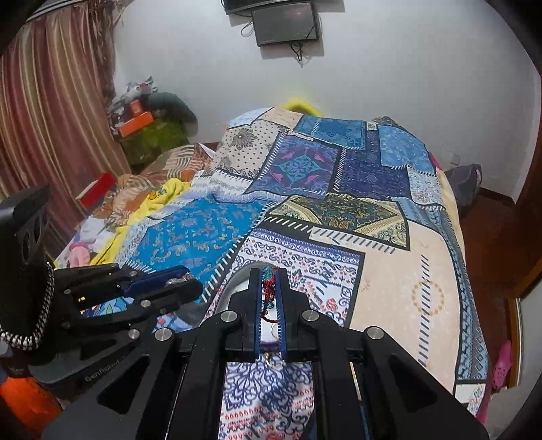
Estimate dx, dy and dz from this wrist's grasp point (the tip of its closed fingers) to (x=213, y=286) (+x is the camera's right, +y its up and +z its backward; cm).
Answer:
(-6.7, -4.6, -13.3)

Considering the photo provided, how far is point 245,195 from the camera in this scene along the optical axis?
49.6cm

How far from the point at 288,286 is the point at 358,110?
4.667 feet

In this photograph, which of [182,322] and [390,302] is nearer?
[390,302]

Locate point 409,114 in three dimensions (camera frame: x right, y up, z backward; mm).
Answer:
(949, 716, -982)

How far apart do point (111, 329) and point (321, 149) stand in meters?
0.616

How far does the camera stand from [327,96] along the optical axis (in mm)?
1142

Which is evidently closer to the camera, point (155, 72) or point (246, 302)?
point (246, 302)

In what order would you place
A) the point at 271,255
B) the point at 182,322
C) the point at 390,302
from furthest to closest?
1. the point at 271,255
2. the point at 182,322
3. the point at 390,302

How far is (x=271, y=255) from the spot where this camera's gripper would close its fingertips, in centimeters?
15.5

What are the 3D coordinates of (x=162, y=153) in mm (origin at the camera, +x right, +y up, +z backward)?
(-654, 455, -1188)

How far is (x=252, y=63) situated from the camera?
1125 mm

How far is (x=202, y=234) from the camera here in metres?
0.348

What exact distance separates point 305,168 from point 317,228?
272 millimetres

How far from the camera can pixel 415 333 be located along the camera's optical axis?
6.78 inches

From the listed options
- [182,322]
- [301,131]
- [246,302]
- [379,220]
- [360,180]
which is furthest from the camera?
[301,131]

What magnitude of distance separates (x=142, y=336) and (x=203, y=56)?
1749mm

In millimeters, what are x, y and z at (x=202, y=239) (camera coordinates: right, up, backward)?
(-103, -27, -341)

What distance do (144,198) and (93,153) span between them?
115.1cm

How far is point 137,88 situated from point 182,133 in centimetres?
62.0

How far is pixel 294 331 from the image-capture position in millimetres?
73

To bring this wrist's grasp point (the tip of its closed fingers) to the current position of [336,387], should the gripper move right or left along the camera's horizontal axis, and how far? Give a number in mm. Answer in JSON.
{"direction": "right", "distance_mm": 19}

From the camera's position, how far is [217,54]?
113.1 cm

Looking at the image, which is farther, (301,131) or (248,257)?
(301,131)

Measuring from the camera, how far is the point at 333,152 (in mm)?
580

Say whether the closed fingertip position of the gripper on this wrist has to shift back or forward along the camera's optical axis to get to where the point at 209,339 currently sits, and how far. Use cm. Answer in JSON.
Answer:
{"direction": "back", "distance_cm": 6.4}

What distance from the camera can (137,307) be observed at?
0.358ft
